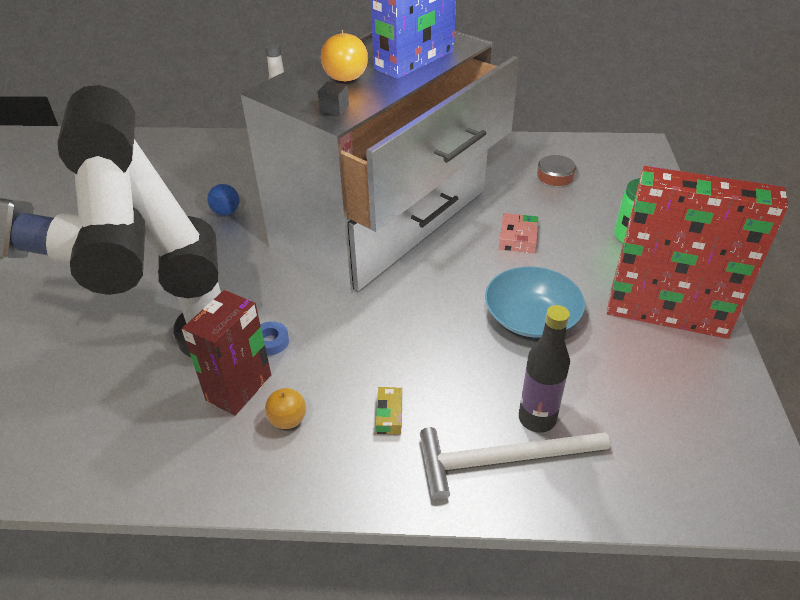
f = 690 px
The vector from the box @ (x=694, y=249) to the bowl @ (x=532, y=298) has a length of 0.30 metres.
The width across the ball works out to 0.06 metres.
Relative to the camera, the ball sits at a depth of 1.45 metres.
Between the bottle @ (x=546, y=374) and the bowl, the one that lies farther from the camera is the bowl.
The 3D distance between the ball @ (x=223, y=199) and the bottle @ (x=546, y=374) comes to 0.80 metres.
The distance from the camera to the box @ (x=694, y=249) is 1.11 metres.
